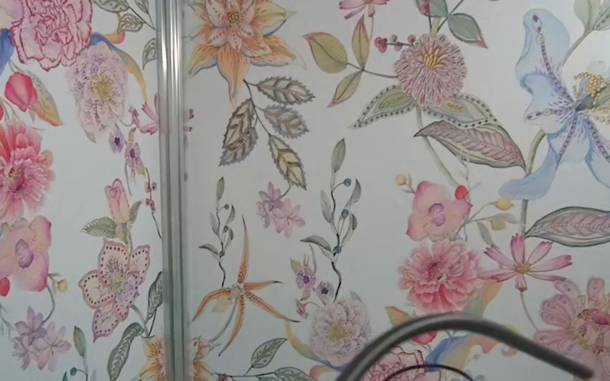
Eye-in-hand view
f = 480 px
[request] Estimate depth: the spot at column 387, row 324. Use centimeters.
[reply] Approximately 78.5 centimeters.
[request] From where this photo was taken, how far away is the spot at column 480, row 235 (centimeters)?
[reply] I'd estimate 73.4 centimeters.
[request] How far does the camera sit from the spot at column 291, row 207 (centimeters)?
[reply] The depth is 83.5 centimeters.
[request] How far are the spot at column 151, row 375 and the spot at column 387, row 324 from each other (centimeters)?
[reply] Around 44.9 centimeters.
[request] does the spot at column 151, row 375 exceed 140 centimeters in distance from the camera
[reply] no
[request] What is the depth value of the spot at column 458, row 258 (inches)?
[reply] About 29.3 inches.
